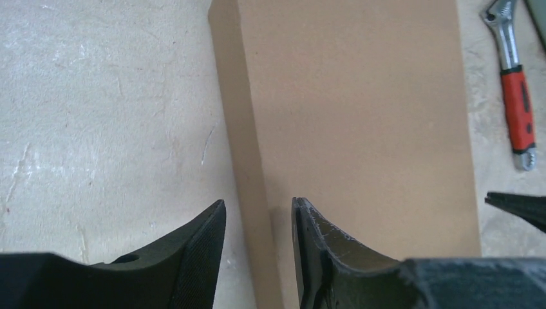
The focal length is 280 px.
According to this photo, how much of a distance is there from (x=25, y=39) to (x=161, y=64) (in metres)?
0.075

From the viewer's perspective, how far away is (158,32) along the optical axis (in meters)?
0.191

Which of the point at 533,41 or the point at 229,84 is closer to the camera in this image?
the point at 229,84

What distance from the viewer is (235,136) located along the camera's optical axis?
0.193m

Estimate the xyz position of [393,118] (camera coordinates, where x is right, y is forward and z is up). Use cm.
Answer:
(8.2, 19.4, 2.7)

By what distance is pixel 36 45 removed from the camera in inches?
6.50

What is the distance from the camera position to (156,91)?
19.1cm

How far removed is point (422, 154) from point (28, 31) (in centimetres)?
27.0

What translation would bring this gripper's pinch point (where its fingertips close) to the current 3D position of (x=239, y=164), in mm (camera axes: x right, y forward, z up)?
(-19, 50, 19)

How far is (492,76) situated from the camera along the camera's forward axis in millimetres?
341

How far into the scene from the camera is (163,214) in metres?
0.193

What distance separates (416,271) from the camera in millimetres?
33

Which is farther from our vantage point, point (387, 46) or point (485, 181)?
point (485, 181)

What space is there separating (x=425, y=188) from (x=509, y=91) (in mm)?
245

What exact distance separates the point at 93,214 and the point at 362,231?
0.578ft

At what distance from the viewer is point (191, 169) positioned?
0.658 feet

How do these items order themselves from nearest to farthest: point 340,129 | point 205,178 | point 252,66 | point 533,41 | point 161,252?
point 161,252
point 252,66
point 340,129
point 205,178
point 533,41

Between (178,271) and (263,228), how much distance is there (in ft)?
0.352

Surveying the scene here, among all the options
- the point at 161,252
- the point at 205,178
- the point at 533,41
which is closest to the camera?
the point at 161,252

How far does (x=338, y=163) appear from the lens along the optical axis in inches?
6.94

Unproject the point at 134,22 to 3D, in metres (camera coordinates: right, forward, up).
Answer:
(-0.097, 0.186, 0.091)

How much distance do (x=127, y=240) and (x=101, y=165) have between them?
0.052 m

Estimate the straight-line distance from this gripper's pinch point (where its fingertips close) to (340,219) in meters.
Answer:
0.059

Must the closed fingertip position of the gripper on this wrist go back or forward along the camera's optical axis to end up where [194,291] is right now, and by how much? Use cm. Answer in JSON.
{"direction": "back", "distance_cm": 6.6}

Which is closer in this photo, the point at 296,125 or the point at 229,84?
the point at 296,125

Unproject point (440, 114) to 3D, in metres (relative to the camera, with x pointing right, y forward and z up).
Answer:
(0.127, 0.213, 0.033)

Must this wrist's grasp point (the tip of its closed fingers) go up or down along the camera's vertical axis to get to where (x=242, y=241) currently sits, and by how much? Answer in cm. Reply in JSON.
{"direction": "down", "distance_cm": 4.1}
